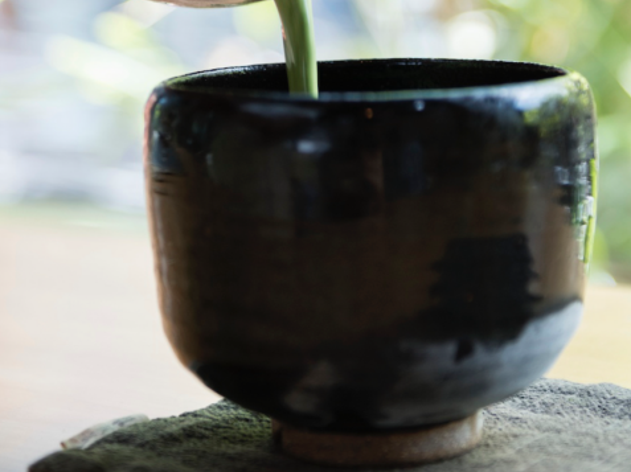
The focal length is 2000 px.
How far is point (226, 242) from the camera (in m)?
0.489
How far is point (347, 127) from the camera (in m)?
0.475
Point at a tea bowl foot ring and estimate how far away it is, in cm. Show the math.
Pixel: (378, 443)
Edges: (275, 446), (479, 438)
Size in pixels = sqrt((479 - 275)**2 + (446 - 438)**2) = 204 px
Actual size ~ 5.1 cm
Distance = focal length * actual size / size in pixels = 2000 * 5.1 / 204 = 50.0 cm
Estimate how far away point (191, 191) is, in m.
0.495
